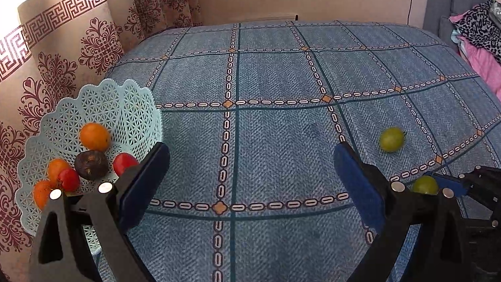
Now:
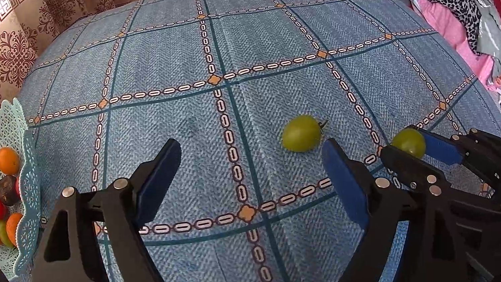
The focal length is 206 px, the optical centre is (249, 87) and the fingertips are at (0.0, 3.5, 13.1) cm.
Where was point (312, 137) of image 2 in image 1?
[399, 142]
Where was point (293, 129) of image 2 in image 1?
[387, 136]
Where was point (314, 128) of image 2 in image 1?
[401, 135]
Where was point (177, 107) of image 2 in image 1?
[301, 115]
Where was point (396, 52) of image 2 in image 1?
[448, 91]
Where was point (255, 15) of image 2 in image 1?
[346, 54]
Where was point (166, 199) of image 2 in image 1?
[298, 181]
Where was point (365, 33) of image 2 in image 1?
[426, 75]
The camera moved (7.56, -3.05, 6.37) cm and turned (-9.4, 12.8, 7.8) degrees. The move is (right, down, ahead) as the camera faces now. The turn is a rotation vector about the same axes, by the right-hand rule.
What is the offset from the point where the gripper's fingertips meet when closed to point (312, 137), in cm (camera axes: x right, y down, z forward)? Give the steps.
Same point in image 1: (399, 142)
Lens distortion: too large to triangulate
Estimated depth ≈ 14.4 cm
Right of the camera ≈ 4.6 cm
Down from the camera ≈ 3.7 cm
From the fingertips = (right, down, depth) − fingertips = (4.6, 3.7, 14.4) − (0.0, 3.5, 13.1) = (4.6, 0.2, 1.3) cm
Is that point where the fingertips would close? maybe
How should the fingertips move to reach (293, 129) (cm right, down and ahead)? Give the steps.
Same point in image 1: (387, 136)
Lens distortion: too large to triangulate
Estimated depth ≈ 14.7 cm
Right of the camera = (x − centre x) × depth / focal length = (293 − 249) × 14.7 / 206 = 3.1 cm
Down from the camera = (y − centre y) × depth / focal length = (129 − 87) × 14.7 / 206 = 3.0 cm
From the fingertips = (right, down, depth) − fingertips = (3.1, 3.0, 14.7) − (0.0, 3.5, 13.1) = (3.1, -0.5, 1.6) cm
Is that point where the fingertips would close? no
